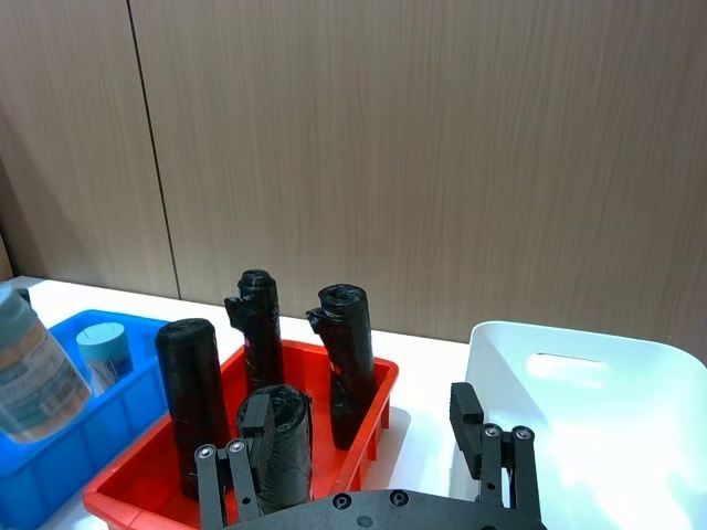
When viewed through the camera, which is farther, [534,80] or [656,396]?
[534,80]

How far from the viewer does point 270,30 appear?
1.822 ft

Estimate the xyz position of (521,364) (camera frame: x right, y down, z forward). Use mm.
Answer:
(176, 102, 447)

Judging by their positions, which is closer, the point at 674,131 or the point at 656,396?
the point at 656,396

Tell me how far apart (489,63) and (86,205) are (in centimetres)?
68.4

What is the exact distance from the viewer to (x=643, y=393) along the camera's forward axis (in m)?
0.413

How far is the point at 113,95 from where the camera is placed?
2.158ft

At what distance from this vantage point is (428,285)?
0.615 metres

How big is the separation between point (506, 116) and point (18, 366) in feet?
1.670

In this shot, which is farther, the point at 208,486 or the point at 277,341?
the point at 277,341

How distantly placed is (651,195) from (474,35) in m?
0.271

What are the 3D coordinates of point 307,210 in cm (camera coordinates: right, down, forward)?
(-6.3, -8.0, 63.0)

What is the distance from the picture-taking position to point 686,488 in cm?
36.4

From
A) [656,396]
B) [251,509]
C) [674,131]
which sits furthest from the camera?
[674,131]

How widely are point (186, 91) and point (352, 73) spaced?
0.252 m

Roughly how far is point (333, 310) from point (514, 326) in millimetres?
188

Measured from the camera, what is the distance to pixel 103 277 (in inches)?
31.69

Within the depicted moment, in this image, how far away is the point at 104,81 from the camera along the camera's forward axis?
2.144ft

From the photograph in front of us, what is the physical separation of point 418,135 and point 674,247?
329 millimetres

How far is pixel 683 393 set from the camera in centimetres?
38.5

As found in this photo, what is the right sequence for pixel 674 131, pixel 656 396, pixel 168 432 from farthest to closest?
1. pixel 674 131
2. pixel 656 396
3. pixel 168 432

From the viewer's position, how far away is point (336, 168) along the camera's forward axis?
595mm

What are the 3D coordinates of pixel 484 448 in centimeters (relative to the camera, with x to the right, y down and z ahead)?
(4.0, 5.5, 13.0)
